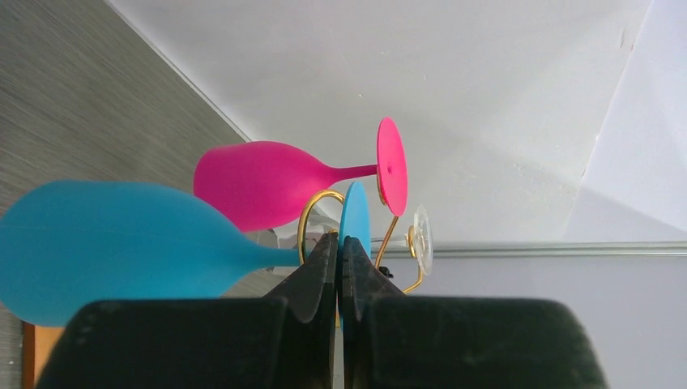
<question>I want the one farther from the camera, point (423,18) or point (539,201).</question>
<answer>That's point (539,201).</answer>
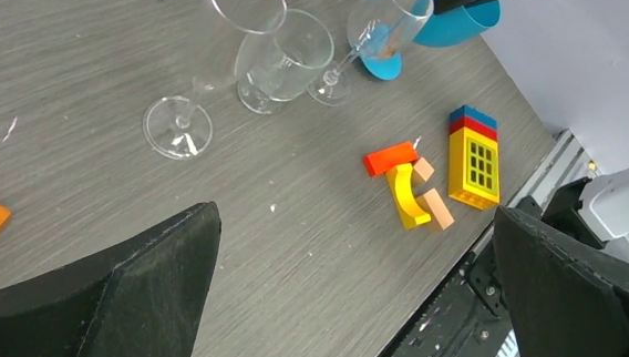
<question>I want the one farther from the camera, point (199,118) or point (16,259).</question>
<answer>That's point (199,118).</answer>
